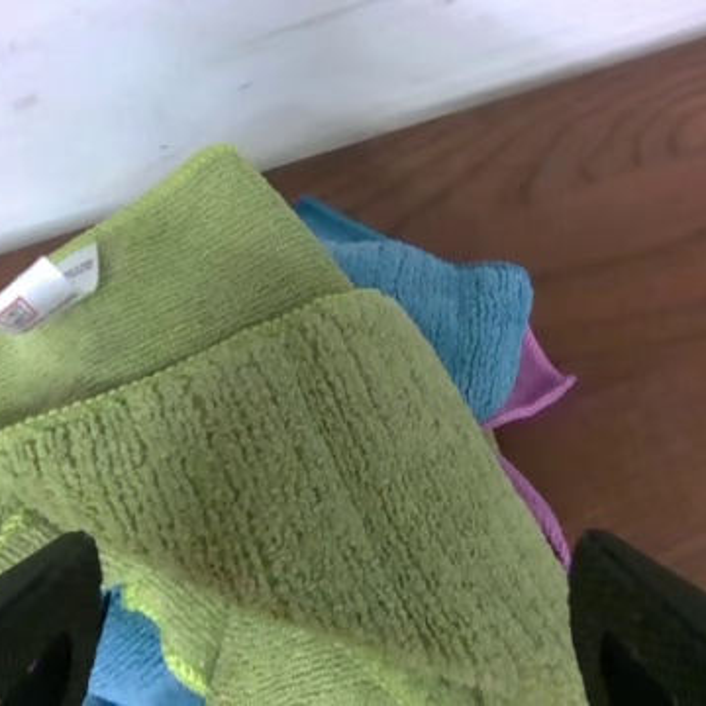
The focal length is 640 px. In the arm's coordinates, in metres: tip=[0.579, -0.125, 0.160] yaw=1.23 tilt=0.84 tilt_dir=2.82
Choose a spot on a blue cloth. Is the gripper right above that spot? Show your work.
Blue cloth: at (463, 301)
Going straight down, the gripper lands at: (332, 608)
Offset right in the image ≈ 0.044 m
Offset up in the image ≈ 0.094 m
Image right, in the arm's axes = (cos(yaw), sin(yaw)) = (cos(1.23), sin(1.23)) = (0.334, 0.942)
Image up, in the arm's axes = (-sin(yaw), cos(yaw)) = (-0.942, 0.334)
Move = offset right * image right + offset up * image up = 0.044 * (0.334, 0.942) + 0.094 * (-0.942, 0.334) = (-0.074, 0.073) m
New position = tip + move = (0.579, -0.125) + (-0.074, 0.073) = (0.505, -0.052) m
Distance to move = sqrt((-0.074)^2 + 0.073^2) = 0.104 m
Lined up (within 0.02 m)? 0.104 >= 0.02, so no
